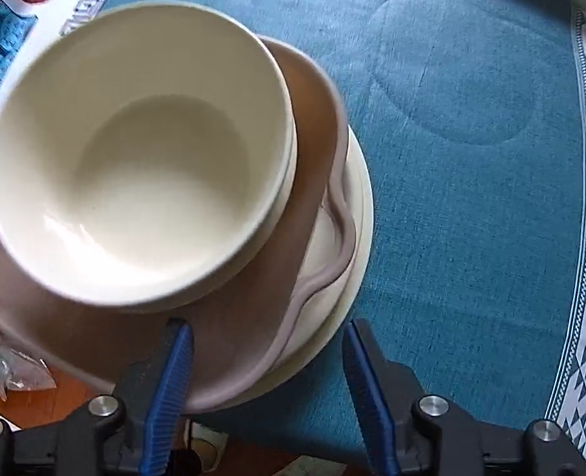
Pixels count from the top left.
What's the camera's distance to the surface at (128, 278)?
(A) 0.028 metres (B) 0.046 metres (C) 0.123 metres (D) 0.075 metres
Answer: C
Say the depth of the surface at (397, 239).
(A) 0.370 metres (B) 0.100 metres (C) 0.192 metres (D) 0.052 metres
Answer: C
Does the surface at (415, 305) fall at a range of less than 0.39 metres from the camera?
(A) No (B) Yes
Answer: B
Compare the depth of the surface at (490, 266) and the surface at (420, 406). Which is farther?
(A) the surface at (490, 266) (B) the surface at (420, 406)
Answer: A
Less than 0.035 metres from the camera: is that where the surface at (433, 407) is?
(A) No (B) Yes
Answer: A
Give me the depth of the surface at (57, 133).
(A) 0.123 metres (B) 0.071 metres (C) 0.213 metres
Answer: A
